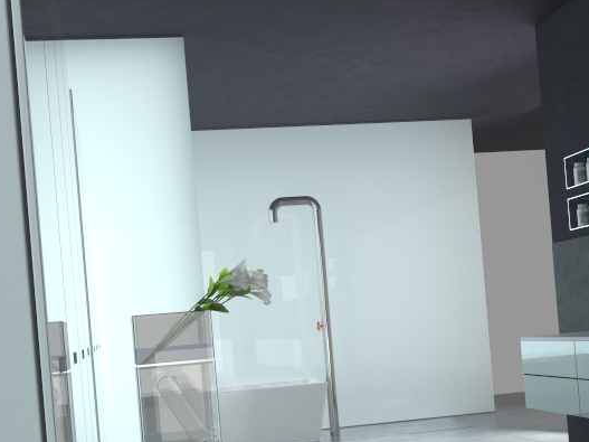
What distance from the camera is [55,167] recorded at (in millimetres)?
2457

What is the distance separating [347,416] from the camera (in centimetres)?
1216

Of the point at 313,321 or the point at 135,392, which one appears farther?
the point at 313,321

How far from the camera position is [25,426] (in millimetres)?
1644

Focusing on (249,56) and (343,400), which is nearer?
(249,56)

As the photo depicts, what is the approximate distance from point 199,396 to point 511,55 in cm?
484

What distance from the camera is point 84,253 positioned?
4.90 metres

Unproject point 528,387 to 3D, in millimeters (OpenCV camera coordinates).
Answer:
(1824, 1296, 7619)

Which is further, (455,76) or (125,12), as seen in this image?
(455,76)

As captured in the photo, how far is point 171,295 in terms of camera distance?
321 inches

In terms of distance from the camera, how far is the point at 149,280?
8.13m

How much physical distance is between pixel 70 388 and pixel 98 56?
20.7ft

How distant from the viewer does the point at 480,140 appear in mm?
14650

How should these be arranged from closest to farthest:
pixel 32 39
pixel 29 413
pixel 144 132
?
pixel 29 413, pixel 32 39, pixel 144 132

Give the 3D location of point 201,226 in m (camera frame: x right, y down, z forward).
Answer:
(-1.13, 0.07, 12.11)

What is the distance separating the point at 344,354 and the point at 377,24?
4.96 meters

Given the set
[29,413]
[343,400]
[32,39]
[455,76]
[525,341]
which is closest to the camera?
[29,413]

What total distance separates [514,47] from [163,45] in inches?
135

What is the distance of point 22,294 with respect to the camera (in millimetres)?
1669

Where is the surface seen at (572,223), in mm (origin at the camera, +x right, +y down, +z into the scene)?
(2213, 20, 7883)

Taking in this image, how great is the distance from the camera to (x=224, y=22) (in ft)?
26.8

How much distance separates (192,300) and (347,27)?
8.66 ft

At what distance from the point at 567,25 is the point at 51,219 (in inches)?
278
